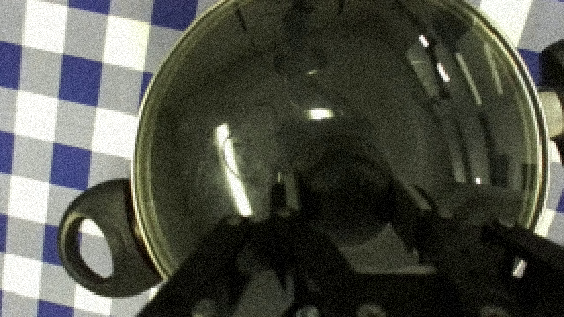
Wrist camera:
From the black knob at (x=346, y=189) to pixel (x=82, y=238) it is 12 inches.
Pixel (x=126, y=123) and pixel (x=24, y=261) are 8 inches apart.
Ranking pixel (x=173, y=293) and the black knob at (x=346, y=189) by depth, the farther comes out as the black knob at (x=346, y=189).
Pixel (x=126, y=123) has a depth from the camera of 12 inches.
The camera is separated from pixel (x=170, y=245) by 8 inches.
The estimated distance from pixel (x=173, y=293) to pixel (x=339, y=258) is 2 inches.
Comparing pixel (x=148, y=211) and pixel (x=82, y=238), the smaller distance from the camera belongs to pixel (x=148, y=211).
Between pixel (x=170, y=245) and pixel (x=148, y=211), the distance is 1 inch.
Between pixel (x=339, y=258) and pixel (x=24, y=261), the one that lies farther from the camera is pixel (x=24, y=261).
